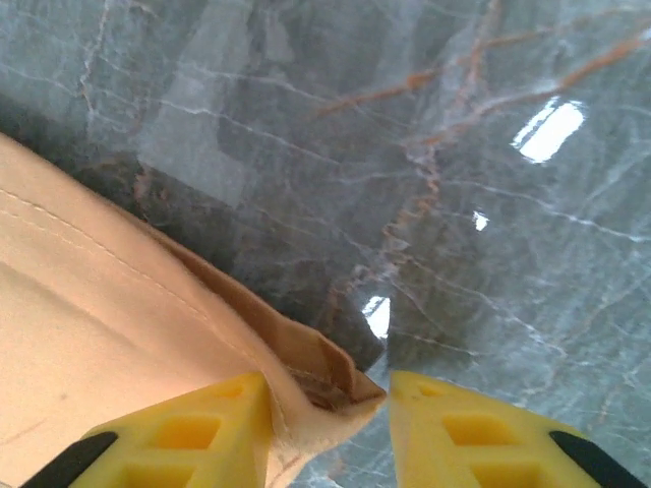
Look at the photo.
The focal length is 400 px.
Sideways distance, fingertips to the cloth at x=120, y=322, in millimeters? 50 to the left
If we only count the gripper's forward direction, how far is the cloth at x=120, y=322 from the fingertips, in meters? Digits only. 0.007
